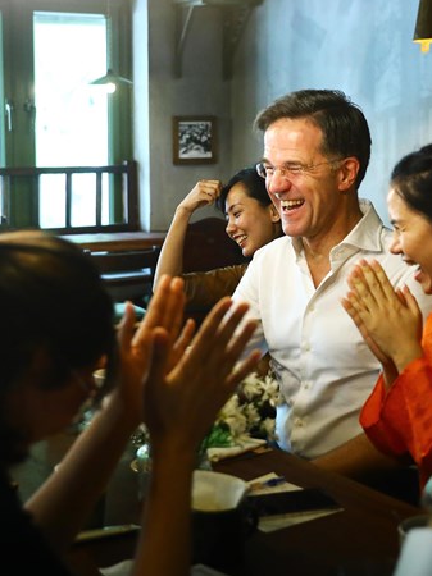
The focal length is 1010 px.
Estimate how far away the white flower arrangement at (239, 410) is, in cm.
208.4
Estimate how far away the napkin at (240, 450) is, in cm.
207.2
